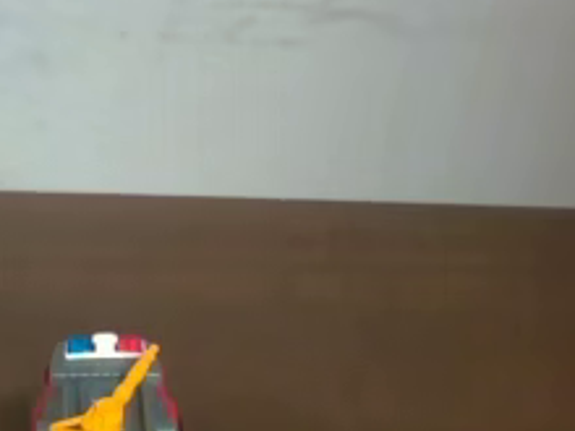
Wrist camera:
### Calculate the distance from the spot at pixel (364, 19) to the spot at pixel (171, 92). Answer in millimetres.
Looks like 135 mm.

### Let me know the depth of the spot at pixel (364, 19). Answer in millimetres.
It's about 589 mm away.

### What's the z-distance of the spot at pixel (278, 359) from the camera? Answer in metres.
The spot at pixel (278, 359) sits about 0.441 m away.

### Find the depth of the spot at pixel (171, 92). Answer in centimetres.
Estimated at 59.2 cm.

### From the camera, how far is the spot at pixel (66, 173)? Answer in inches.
Approximately 23.8 in.

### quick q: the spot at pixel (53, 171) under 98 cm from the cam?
Yes

